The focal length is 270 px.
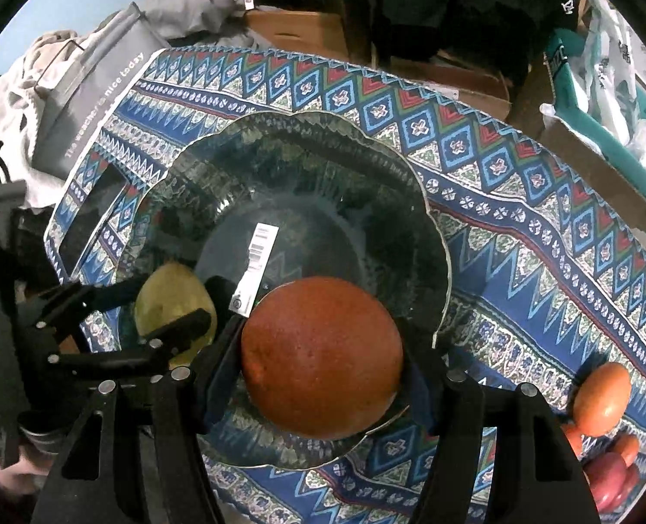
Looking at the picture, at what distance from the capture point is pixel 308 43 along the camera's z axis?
544 mm

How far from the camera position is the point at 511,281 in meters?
0.13

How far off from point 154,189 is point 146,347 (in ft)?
0.49

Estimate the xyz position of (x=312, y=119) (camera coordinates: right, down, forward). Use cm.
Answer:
(-0.7, -10.5, 17.7)

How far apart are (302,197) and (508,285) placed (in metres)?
0.16

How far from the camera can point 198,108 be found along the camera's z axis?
0.807ft

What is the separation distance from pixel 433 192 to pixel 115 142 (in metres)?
0.41

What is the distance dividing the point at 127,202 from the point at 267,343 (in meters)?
0.29

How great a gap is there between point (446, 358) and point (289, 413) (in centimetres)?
9.7

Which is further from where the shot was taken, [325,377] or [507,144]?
[507,144]

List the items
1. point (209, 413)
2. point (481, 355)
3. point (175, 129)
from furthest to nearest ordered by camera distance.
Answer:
1. point (175, 129)
2. point (481, 355)
3. point (209, 413)

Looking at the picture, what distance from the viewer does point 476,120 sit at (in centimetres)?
16.5

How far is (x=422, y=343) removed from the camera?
0.296 feet

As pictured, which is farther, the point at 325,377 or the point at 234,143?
the point at 234,143

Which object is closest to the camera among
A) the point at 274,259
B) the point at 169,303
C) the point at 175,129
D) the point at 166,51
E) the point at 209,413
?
the point at 209,413

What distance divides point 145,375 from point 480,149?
26.0cm

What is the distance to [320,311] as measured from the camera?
0.08 m

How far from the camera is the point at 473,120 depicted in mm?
166

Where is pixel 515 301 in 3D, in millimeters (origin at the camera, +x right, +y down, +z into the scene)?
(119, 25, 133)

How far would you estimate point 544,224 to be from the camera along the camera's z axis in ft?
0.42

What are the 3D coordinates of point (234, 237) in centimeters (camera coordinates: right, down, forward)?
(-7.3, -2.0, 21.1)

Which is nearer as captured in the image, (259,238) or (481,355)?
(481,355)

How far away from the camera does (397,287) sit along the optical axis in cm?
16.3
